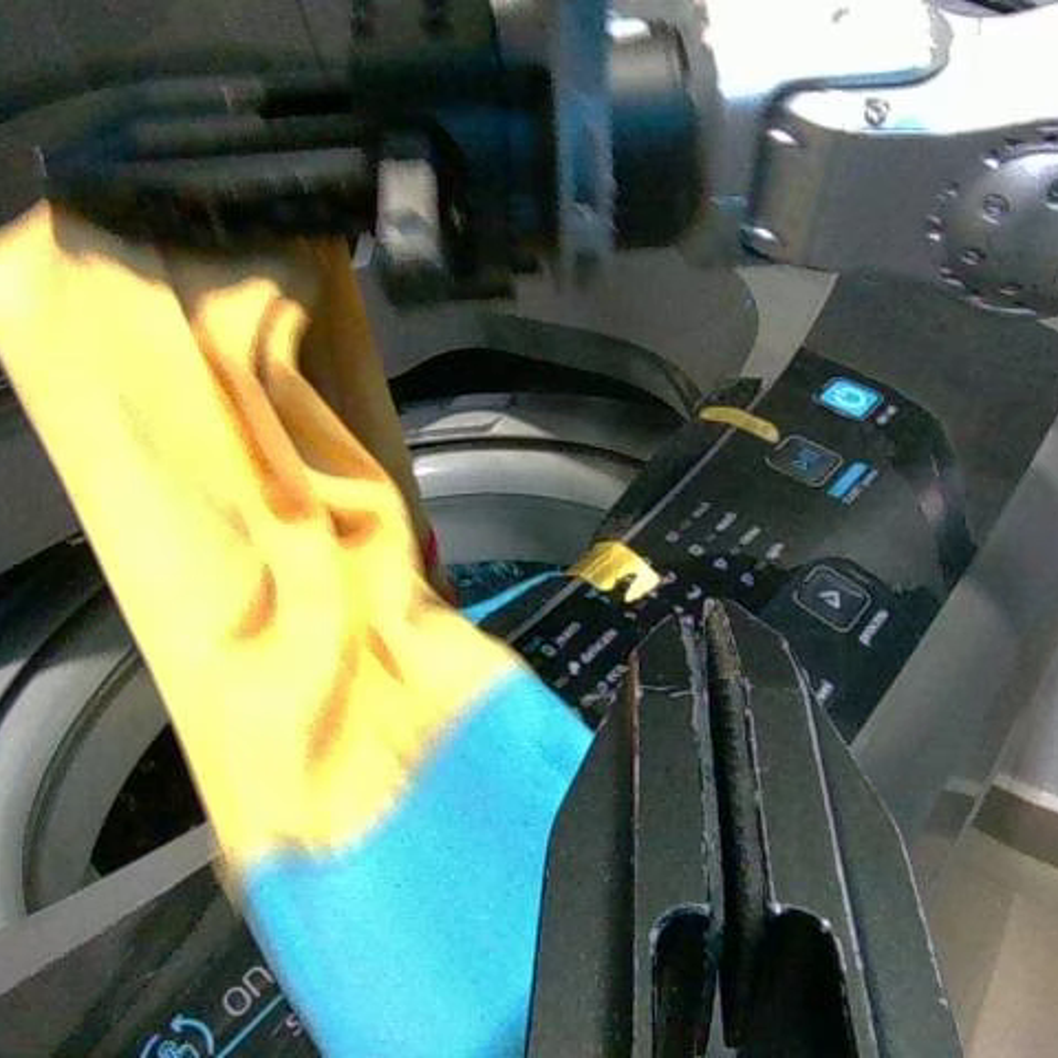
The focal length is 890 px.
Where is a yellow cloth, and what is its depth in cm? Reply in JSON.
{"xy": [247, 527], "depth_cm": 17.9}
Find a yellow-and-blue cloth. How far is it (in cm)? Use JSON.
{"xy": [384, 761], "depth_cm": 16.6}
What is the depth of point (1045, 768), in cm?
85.1
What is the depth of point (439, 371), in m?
0.533
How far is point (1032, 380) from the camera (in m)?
0.322
